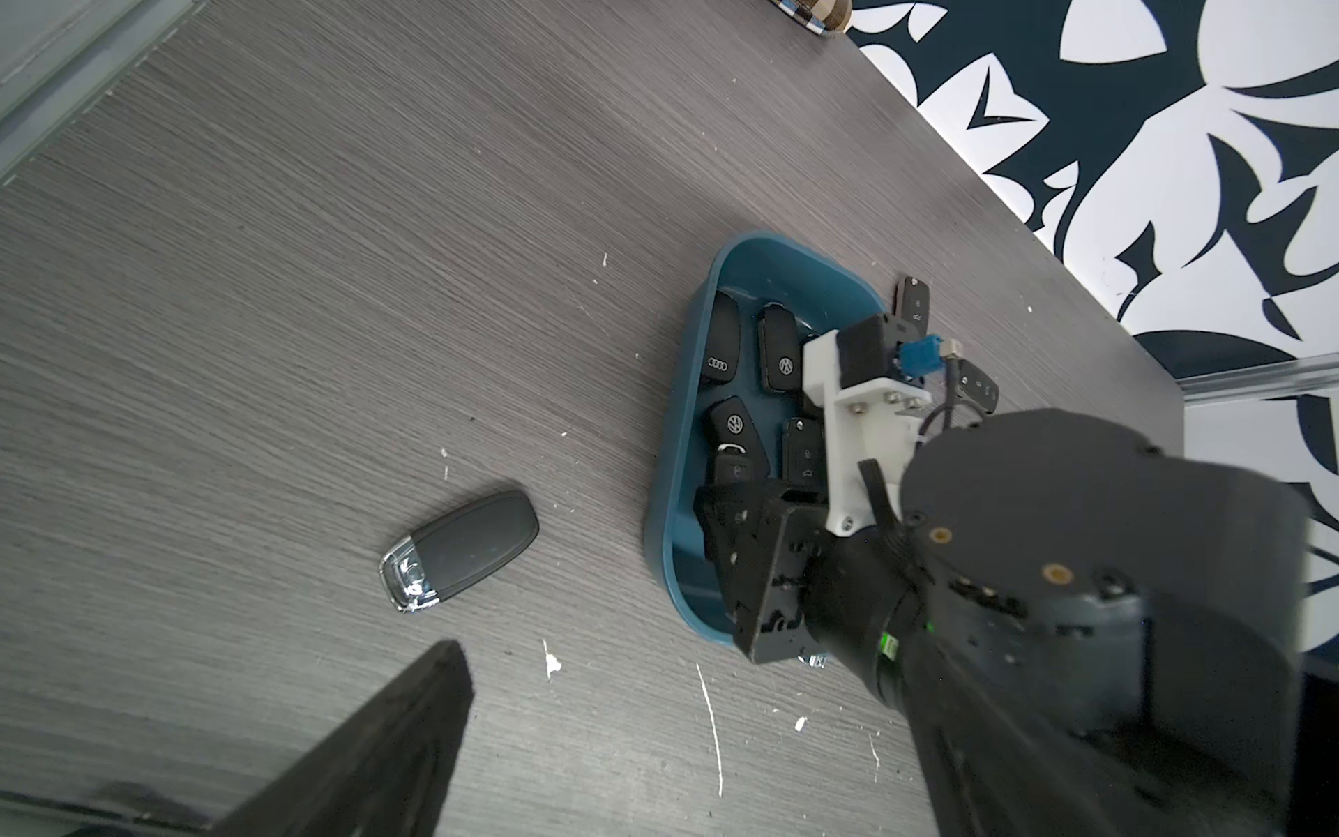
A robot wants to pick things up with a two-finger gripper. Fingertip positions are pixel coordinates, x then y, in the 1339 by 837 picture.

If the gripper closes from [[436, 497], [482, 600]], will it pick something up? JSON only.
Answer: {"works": true}

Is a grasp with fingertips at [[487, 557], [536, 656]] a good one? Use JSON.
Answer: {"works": false, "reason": "finger_hits_object"}

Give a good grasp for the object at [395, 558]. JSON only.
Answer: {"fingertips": [[437, 496], [489, 596]]}

